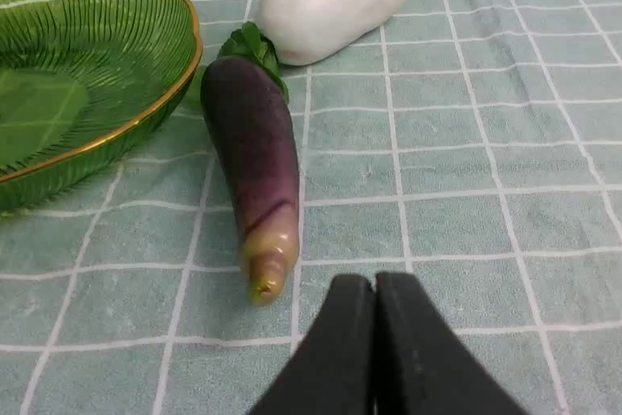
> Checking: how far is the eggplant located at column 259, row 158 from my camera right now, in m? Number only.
0.33
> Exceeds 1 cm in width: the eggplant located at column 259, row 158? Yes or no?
Yes.
